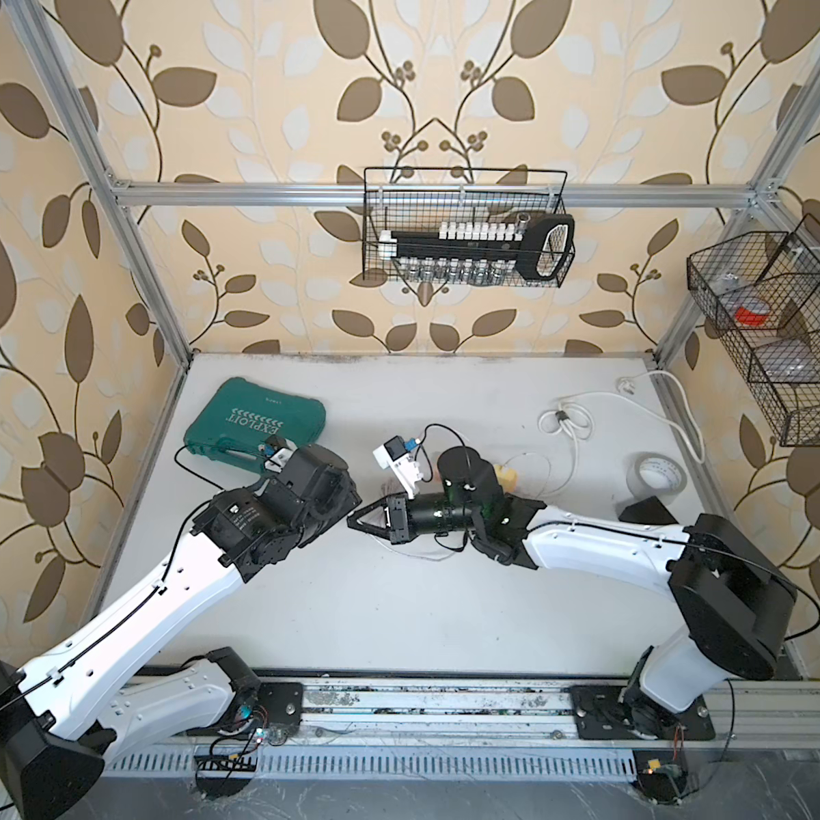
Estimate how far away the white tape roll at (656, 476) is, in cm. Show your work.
Edge pixels: (626, 472), (686, 479)
True span ≈ 11.4 cm
Span in pixels = √((686 − 626)² + (479 − 472)²) = 60 px
Focal length ≈ 500 px
Depth = focal length × true span ÷ span in pixels = 500 × 11.4 ÷ 60 = 95.0 cm
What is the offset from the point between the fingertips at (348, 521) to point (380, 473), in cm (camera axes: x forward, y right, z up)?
-2.1, 4.7, 7.3
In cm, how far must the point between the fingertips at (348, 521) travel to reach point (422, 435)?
17.1
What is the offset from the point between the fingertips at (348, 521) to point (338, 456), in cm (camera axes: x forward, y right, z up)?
-15.1, 0.1, 11.0
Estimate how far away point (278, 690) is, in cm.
76.6
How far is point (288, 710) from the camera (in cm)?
74.9
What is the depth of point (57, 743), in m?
0.387
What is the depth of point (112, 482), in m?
0.980
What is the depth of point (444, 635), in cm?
82.7
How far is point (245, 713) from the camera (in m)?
0.671
